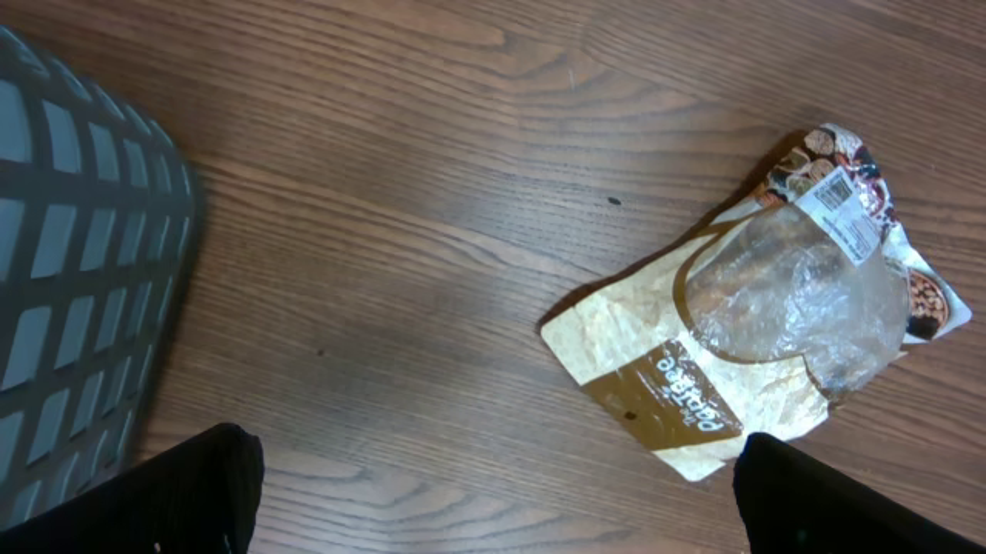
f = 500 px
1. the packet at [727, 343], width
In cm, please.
12.4 cm
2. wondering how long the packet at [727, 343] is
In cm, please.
20.1 cm
